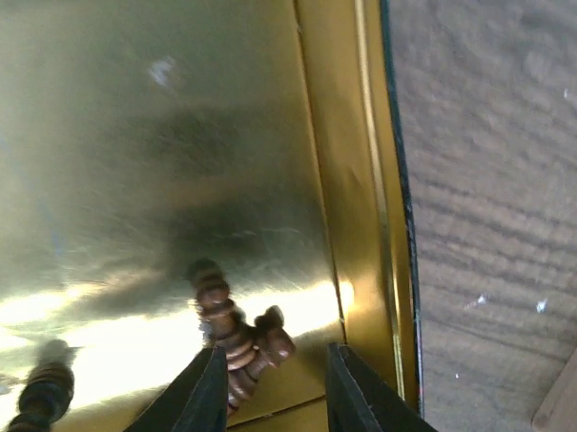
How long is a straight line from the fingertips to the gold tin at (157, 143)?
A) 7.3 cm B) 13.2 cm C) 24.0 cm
A
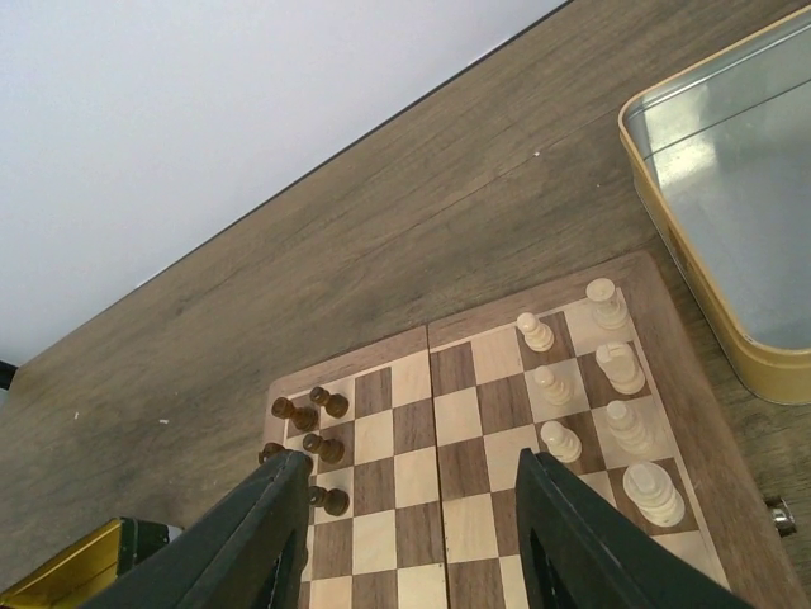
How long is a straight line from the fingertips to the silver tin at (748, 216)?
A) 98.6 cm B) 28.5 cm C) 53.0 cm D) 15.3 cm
B
